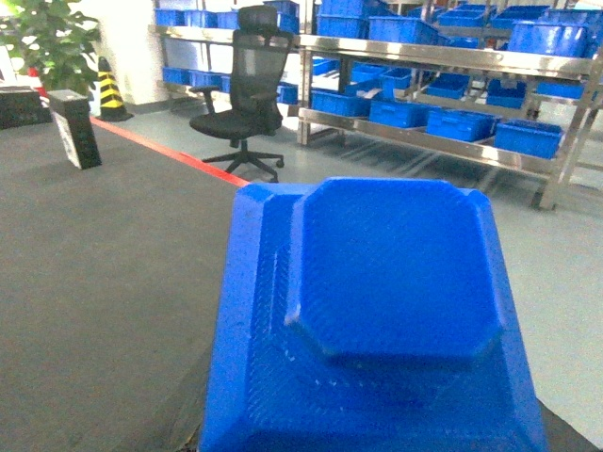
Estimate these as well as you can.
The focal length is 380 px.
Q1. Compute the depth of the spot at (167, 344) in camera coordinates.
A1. 37.2 cm

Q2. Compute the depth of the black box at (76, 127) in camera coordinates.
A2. 72.6 cm

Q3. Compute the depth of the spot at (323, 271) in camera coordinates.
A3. 6.1 cm

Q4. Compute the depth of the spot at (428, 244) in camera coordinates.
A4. 6.4 cm

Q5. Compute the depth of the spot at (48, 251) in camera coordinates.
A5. 50.2 cm

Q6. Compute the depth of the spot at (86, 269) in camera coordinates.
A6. 47.1 cm

